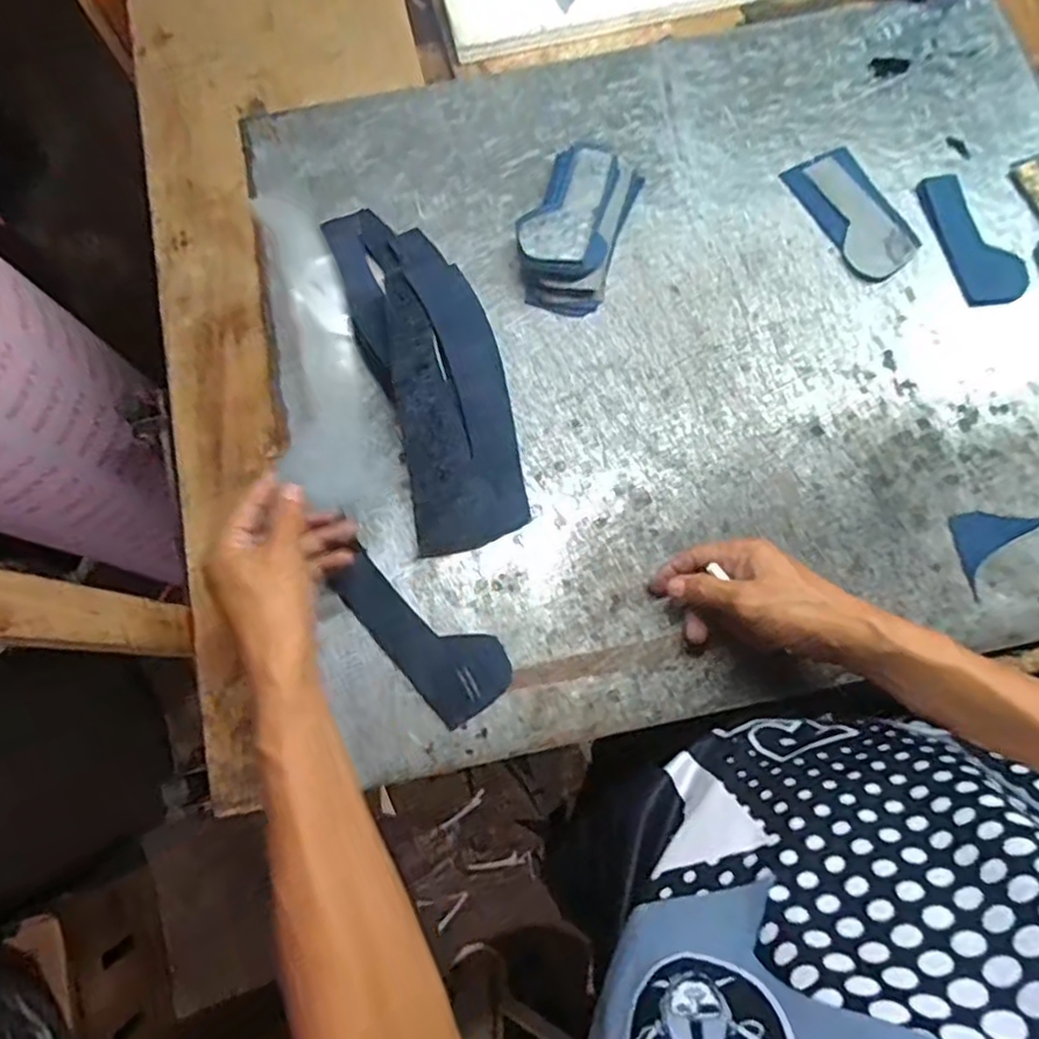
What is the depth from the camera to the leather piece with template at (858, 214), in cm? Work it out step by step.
Opposite edges: (809, 160), (897, 272)
Actual size parallel to the image plane ~ 12.8 cm
Size in pixels = sqrt((897 - 809)**2 + (272 - 160)**2) = 142 px
Focal length ~ 700 px
Distance = focal length * actual size / size in pixels = 700 * 12.8 / 142 = 63.1 cm
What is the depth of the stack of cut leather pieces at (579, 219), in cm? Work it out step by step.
Opposite edges: (600, 145), (543, 309)
Actual size parallel to the image plane ~ 15.2 cm
Size in pixels = sqrt((600 - 543)**2 + (309 - 145)**2) = 174 px
Distance = focal length * actual size / size in pixels = 700 * 15.2 / 174 = 61.1 cm
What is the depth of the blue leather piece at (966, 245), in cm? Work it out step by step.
Opposite edges: (945, 175), (1005, 304)
Actual size parallel to the image plane ~ 12.5 cm
Size in pixels = sqrt((1005 - 945)**2 + (304 - 175)**2) = 142 px
Distance = focal length * actual size / size in pixels = 700 * 12.5 / 142 = 61.6 cm
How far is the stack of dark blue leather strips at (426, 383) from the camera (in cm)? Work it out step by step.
Opposite edges: (369, 210), (472, 550)
Actual size parallel to the image plane ~ 28.9 cm
Size in pixels = sqrt((472 - 369)**2 + (550 - 210)**2) = 355 px
Distance = focal length * actual size / size in pixels = 700 * 28.9 / 355 = 57.0 cm
